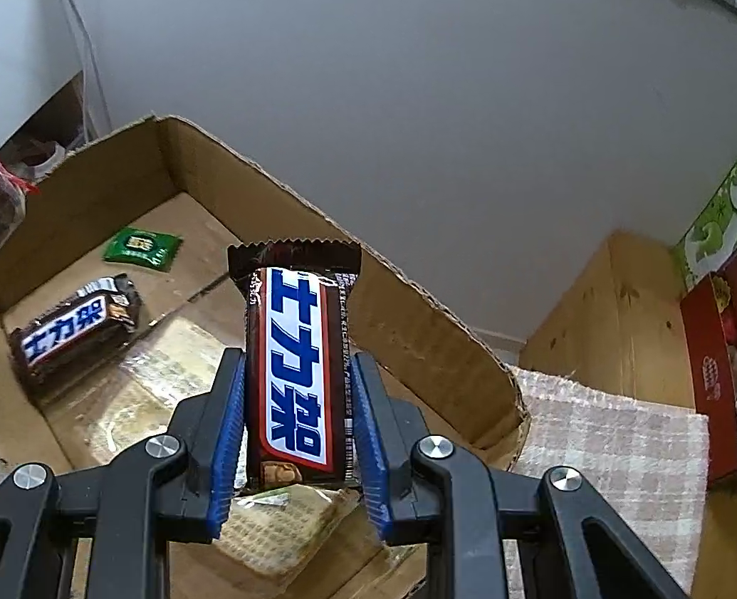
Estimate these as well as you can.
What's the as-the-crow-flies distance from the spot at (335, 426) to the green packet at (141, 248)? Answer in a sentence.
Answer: Between the spot at (335, 426) and the green packet at (141, 248), the distance is 18.7 centimeters.
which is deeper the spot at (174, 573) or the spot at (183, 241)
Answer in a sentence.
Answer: As for the spot at (174, 573) and the spot at (183, 241), the farther away is the spot at (183, 241).
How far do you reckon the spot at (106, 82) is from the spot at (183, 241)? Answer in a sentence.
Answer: A string stretched from the spot at (106, 82) to the spot at (183, 241) would measure 60.2 centimeters.
